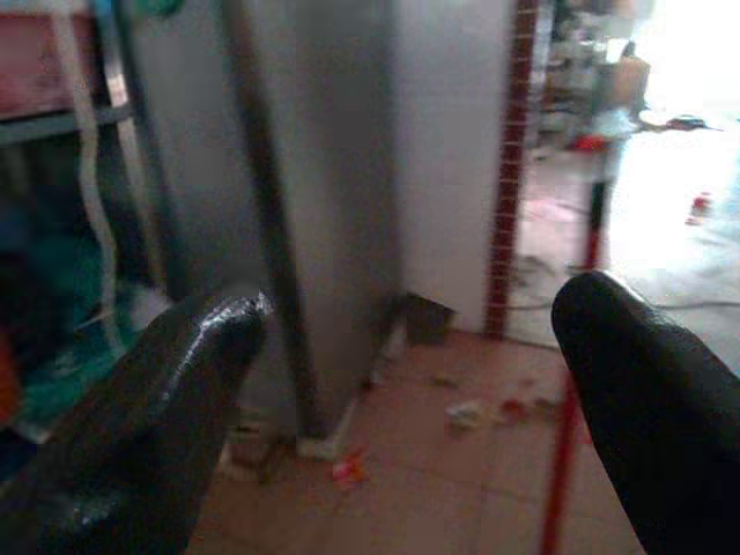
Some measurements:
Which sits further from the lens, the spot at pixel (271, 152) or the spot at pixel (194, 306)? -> the spot at pixel (271, 152)
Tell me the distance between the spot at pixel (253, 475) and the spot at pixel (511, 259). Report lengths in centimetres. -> 88.7 cm
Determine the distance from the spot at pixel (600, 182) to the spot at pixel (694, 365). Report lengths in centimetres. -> 37.7 cm
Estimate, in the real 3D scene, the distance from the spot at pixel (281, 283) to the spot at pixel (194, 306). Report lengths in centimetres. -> 79.9 cm
